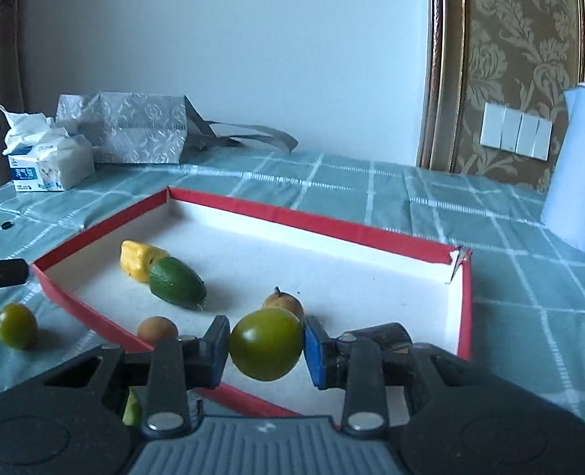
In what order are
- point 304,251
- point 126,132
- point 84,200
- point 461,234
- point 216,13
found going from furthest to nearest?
1. point 216,13
2. point 126,132
3. point 84,200
4. point 461,234
5. point 304,251

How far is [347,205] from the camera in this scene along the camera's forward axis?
42.9 cm

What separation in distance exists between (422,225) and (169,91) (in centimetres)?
70.7

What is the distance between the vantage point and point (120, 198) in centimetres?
42.1

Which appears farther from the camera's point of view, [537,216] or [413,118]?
[413,118]

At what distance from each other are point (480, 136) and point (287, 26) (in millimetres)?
474

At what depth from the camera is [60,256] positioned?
24.9 centimetres

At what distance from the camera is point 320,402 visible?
180mm

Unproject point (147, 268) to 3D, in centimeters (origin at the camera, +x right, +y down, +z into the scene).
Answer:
(-11.5, 2.5, 25.4)

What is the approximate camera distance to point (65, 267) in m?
0.252

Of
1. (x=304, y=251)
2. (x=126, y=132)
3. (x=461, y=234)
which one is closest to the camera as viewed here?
(x=304, y=251)

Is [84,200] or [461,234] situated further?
[84,200]

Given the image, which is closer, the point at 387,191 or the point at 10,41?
the point at 387,191

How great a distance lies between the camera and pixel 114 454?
0.138 feet

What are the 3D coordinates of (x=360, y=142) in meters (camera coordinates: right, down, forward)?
(0.155, -0.213, 0.742)

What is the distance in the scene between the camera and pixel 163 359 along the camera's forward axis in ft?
0.255

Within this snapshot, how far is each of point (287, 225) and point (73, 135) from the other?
398 millimetres

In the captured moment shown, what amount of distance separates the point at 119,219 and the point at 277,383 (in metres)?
0.229

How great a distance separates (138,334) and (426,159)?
63.0 cm

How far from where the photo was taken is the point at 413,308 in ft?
0.830

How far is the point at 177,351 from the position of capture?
83 millimetres

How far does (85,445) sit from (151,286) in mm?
208

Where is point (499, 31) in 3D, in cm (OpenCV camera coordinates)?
(42.6, -41.0, 50.1)
